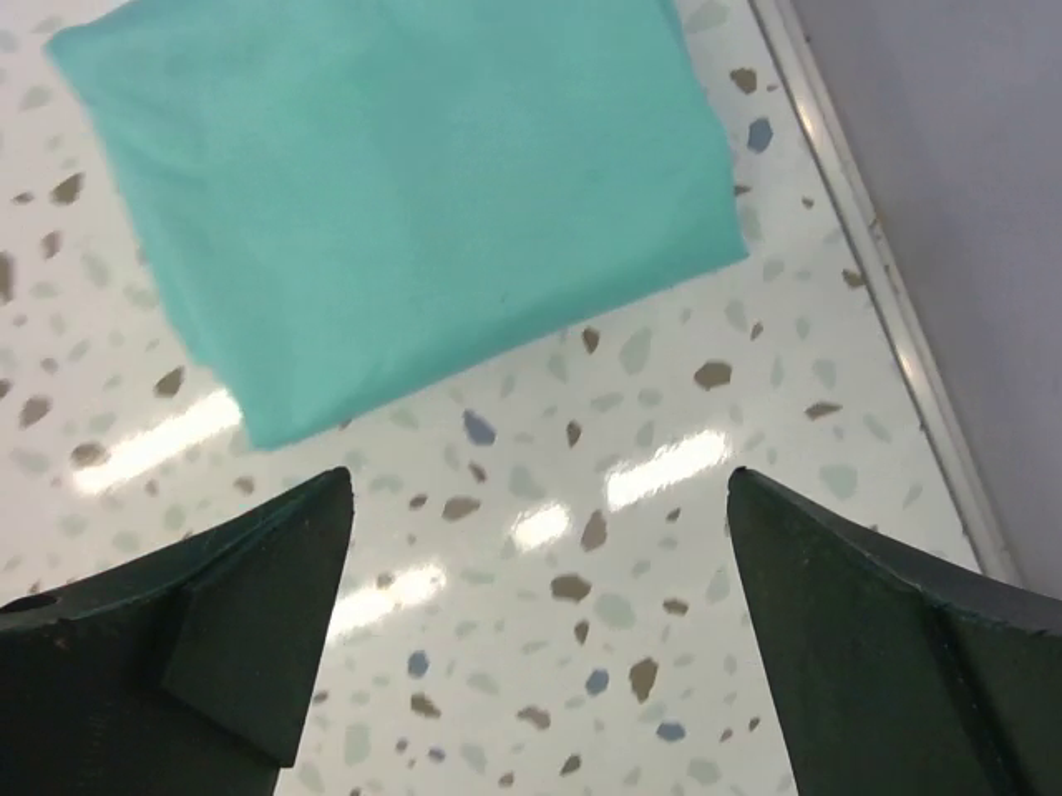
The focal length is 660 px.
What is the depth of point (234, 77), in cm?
28.6
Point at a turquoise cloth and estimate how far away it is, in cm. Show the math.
Pixel: (377, 191)
Endpoints: (145, 248), (680, 30)
Size in pixels = sqrt((680 - 145)**2 + (248 - 30)**2) = 578 px
True size ~ 26.4 cm
Distance = focal length * true size / size in pixels = 660 * 26.4 / 578 = 30.1 cm
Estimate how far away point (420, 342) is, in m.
0.303
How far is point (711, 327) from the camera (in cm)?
32.9
